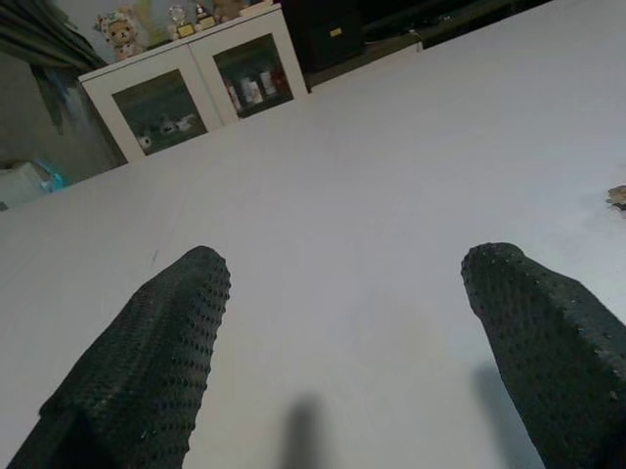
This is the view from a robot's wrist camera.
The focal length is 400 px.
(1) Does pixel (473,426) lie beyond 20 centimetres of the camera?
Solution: no
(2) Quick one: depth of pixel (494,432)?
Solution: 12.9 centimetres from the camera.
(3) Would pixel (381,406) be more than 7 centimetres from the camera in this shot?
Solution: yes
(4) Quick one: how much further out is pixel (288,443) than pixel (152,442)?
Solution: By about 8.9 centimetres.
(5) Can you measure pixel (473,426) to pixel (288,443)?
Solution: Around 6.9 centimetres.
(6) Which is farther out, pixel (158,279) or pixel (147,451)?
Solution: Pixel (158,279), it's more distant.
